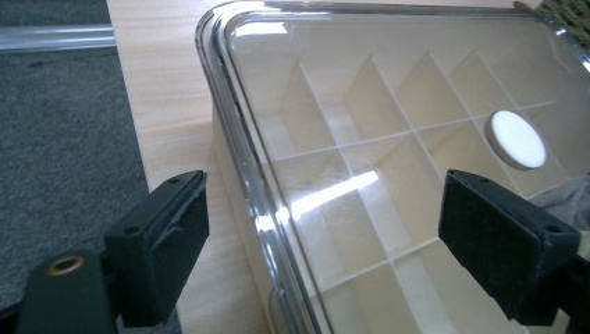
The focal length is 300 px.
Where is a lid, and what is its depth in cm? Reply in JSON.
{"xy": [361, 89], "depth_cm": 22.3}
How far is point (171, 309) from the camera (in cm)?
7.2
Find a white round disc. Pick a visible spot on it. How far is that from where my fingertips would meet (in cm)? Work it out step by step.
Where the fingertips would meet: pixel (322, 184), depth ≈ 11.2 cm
White round disc: pixel (516, 142), depth ≈ 15.7 cm
Ahead = object depth − fingertip depth = 15.7 − 11.2 = 4.5 cm
Right of the fingertips ≈ 10.6 cm
Down from the fingertips ≈ -1.9 cm
Distance = √(ahead² + right² + down²) = √(4.5² + 10.6² + (-1.9)²) = 11.7 cm
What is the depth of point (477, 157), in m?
0.212
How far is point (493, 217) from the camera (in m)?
0.073
